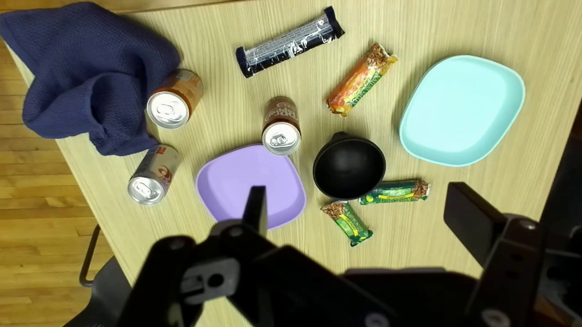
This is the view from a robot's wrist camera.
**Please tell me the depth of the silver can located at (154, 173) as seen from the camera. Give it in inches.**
19.8

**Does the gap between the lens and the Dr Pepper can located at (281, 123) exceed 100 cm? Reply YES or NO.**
NO.

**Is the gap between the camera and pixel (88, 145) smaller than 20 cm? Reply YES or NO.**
NO.

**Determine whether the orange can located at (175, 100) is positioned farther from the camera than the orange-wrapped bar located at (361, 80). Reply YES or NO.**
NO.

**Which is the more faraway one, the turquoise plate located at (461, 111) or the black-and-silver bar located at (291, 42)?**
turquoise plate

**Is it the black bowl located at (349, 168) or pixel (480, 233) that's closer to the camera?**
pixel (480, 233)

